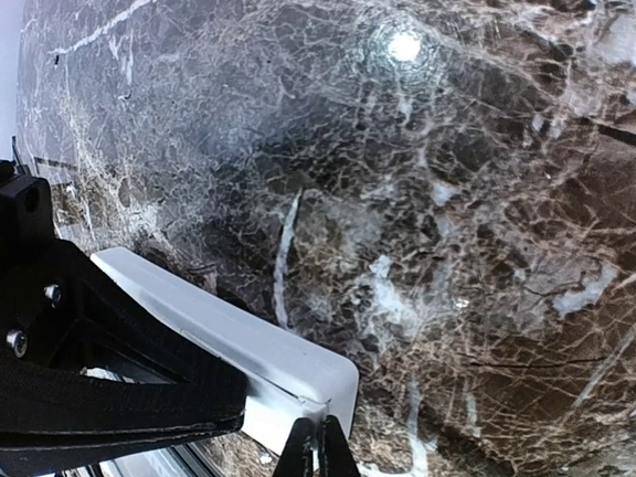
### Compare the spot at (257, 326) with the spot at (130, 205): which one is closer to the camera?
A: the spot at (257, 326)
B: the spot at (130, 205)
A

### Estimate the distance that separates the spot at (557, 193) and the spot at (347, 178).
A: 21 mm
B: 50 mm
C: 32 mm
B

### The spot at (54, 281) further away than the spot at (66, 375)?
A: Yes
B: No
A

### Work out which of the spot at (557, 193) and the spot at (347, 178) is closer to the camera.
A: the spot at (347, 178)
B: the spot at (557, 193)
B

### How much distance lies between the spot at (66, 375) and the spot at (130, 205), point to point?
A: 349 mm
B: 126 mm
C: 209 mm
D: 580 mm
B

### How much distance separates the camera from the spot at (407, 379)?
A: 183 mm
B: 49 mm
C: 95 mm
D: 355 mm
C

